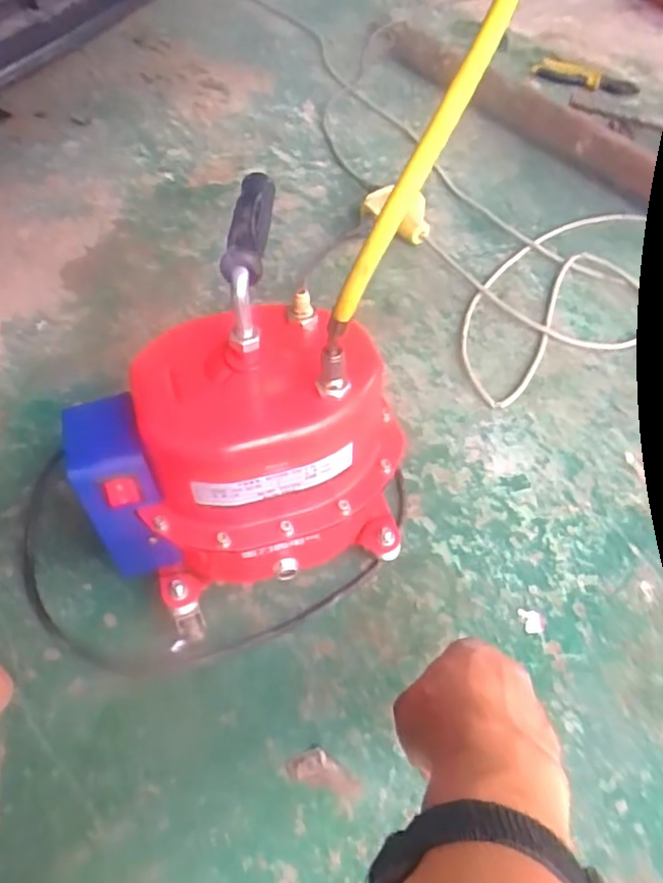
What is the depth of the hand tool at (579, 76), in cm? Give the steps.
Edges: (534, 65), (638, 93)
Real span parallel to the image plane: about 20.4 cm
Span in the image = sqrt((638 - 534)^2 + (93 - 65)^2) = 108 px
Focal length: about 650 px
Depth = focal length * real span / span in the image = 650 * 20.4 / 108 = 122.8 cm
